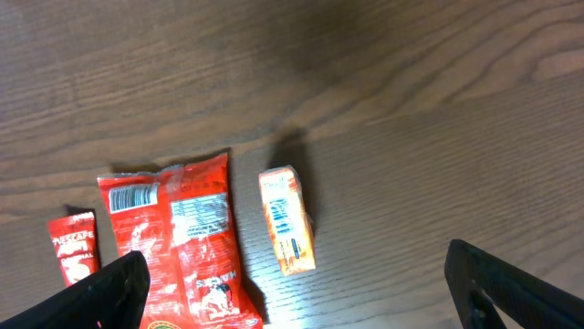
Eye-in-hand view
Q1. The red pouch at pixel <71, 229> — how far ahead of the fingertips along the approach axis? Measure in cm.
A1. 14

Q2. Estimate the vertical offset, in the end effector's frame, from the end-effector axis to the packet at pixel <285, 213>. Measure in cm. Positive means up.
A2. -5

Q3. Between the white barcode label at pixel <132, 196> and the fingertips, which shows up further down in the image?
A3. The fingertips

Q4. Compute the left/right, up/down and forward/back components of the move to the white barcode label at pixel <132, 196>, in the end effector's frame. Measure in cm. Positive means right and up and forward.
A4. (-13, -5, 13)

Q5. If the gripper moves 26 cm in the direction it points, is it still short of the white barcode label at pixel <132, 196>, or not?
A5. No

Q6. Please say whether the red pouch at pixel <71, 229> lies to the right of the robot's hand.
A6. No

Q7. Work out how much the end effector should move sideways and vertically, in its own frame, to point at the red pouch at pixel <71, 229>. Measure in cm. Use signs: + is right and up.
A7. (-19, -9)

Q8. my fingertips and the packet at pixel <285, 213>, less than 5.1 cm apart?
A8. No

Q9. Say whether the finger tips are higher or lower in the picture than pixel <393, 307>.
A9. Higher

